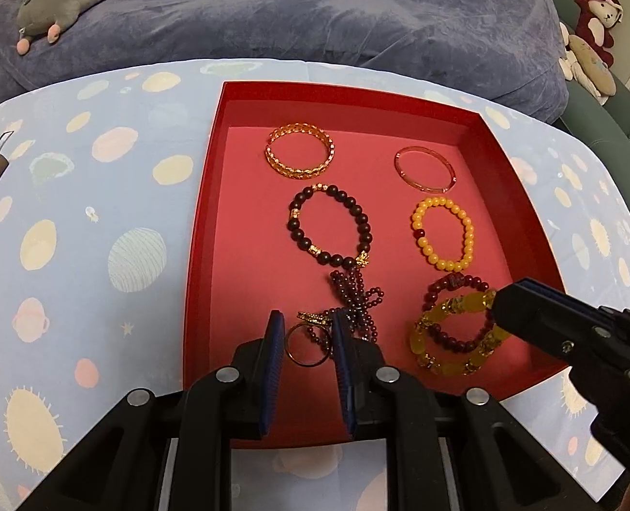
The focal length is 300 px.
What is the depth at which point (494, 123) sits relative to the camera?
33.0cm

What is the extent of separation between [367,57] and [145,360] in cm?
79.8

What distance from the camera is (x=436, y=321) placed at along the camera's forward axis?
17.7 cm

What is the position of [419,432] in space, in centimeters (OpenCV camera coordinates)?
(2.4, 4.1, 5.7)

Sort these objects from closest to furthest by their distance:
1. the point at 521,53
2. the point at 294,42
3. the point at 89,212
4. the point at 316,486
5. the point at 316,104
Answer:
the point at 316,486, the point at 89,212, the point at 316,104, the point at 294,42, the point at 521,53

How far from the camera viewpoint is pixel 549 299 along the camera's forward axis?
81mm

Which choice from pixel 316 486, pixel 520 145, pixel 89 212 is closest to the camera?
pixel 316 486

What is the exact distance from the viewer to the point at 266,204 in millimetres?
207

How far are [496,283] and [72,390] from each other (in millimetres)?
317

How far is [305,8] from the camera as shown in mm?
552

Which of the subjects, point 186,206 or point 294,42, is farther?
point 294,42

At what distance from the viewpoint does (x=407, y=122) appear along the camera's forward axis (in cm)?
24.9

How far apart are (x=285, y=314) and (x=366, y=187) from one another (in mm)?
120

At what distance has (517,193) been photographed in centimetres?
20.3

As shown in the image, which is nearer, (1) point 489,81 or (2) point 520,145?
(2) point 520,145

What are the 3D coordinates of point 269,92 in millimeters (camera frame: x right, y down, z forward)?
(-36, -131, 212)

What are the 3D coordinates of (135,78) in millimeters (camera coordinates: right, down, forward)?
(-218, -214, 265)

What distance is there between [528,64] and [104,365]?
4.179 feet

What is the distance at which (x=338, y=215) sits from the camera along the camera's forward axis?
0.213m

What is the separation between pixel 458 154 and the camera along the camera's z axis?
27.1cm

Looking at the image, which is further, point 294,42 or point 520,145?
point 294,42

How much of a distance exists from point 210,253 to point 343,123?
0.539 ft

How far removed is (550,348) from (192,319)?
0.145 metres
